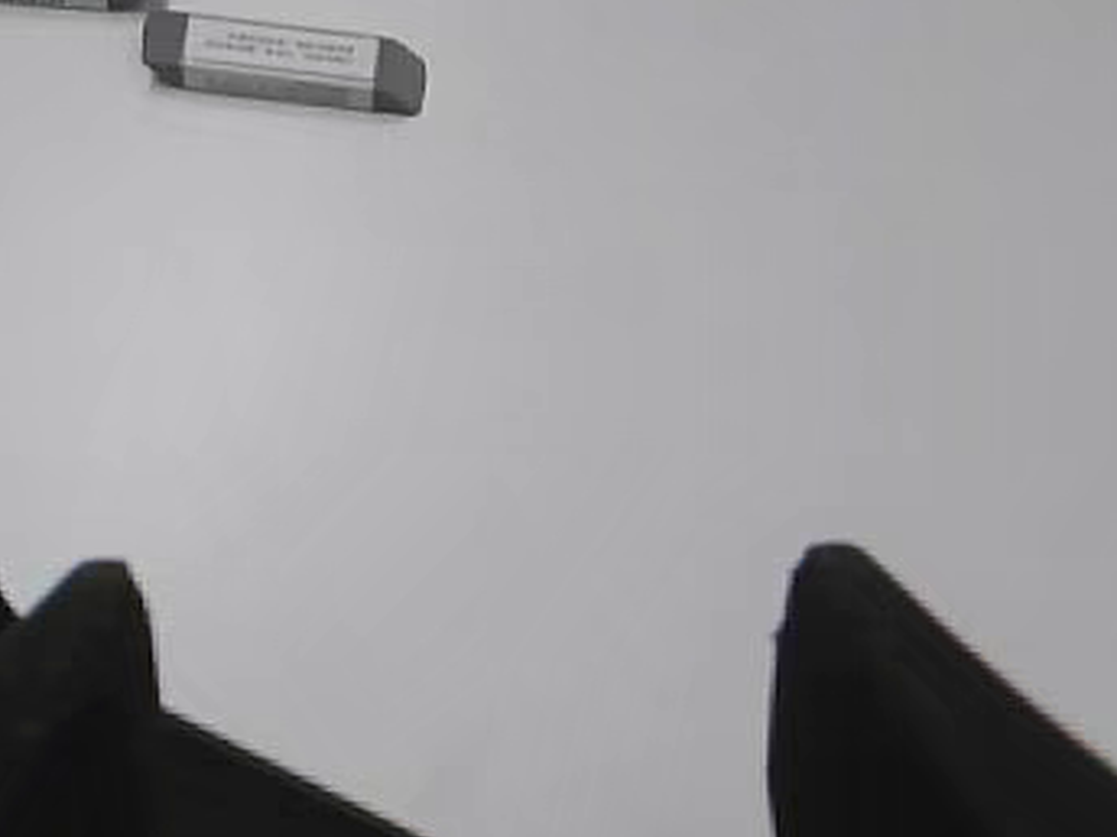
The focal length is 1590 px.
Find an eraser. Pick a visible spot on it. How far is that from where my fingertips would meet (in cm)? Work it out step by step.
Where the fingertips would meet: at (478, 675), depth ~ 12.1 cm
Eraser: at (202, 53), depth ~ 36.2 cm
Ahead = object depth - fingertip depth = 36.2 - 12.1 = 24.1 cm
Right of the fingertips ~ -6.5 cm
Down from the fingertips ~ -9.1 cm
Total distance = sqrt(ahead**2 + right**2 + down**2) = sqrt(24.1**2 + (-6.5)**2 + (-9.1)**2) = 26.6 cm
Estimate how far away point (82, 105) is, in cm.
36.5
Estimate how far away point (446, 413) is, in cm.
34.1
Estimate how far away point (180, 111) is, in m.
0.366
